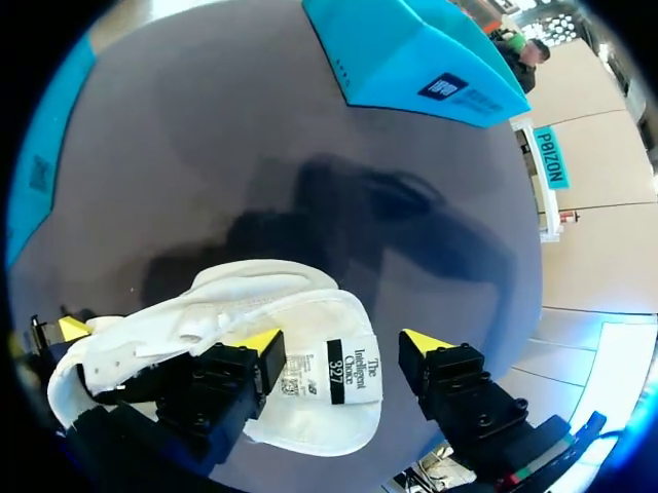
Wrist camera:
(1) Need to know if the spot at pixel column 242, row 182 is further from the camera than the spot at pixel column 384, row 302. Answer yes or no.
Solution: no
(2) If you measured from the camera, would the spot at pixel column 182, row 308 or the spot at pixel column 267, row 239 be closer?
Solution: That would be the spot at pixel column 182, row 308.
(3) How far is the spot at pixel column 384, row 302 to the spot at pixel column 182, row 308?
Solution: That's roughly 0.194 metres.
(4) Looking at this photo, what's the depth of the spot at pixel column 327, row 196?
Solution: 0.205 metres or so.
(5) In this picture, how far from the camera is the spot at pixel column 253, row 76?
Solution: Somewhere near 0.167 metres.
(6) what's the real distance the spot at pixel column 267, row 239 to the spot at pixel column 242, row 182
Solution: roughly 0.058 metres
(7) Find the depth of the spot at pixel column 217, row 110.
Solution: 0.155 metres or so.
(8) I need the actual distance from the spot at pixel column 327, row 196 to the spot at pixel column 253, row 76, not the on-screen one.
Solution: I get 0.172 metres.
